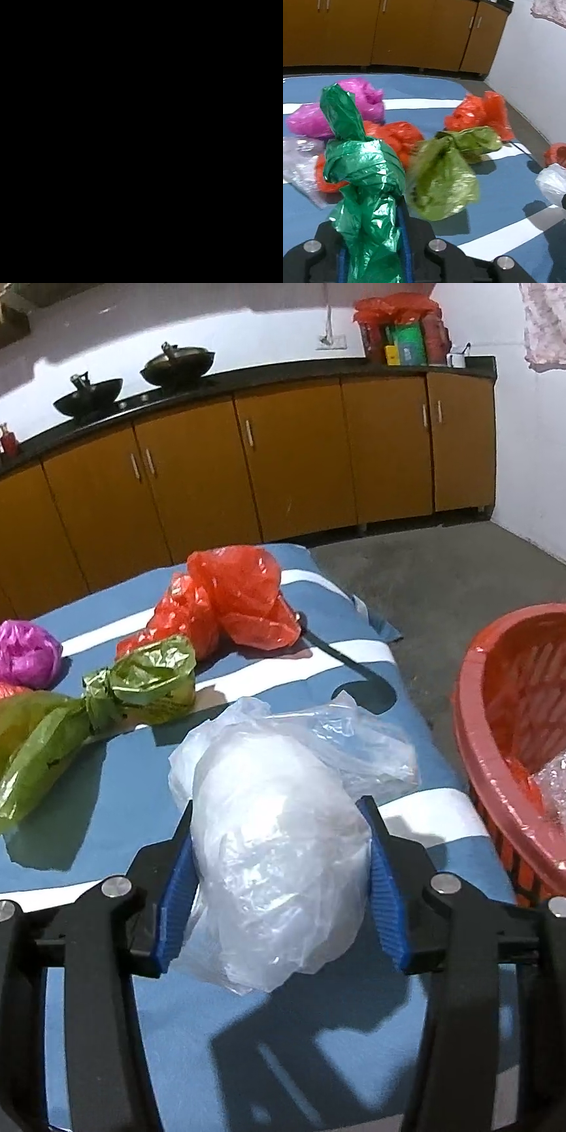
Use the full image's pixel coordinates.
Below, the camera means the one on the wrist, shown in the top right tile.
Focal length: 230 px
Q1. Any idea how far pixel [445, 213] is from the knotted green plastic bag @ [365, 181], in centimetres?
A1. 11.9 cm

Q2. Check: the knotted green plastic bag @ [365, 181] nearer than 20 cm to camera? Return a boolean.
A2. True

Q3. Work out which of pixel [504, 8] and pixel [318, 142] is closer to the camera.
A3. Pixel [318, 142]

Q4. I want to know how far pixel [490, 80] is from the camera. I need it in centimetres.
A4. 205.7 cm

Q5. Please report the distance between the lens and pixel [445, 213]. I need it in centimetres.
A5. 19.4 cm

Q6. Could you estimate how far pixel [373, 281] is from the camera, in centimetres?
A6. 8.5 cm

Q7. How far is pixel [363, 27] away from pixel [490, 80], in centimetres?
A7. 127.1 cm

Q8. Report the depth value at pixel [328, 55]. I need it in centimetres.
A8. 135.8 cm

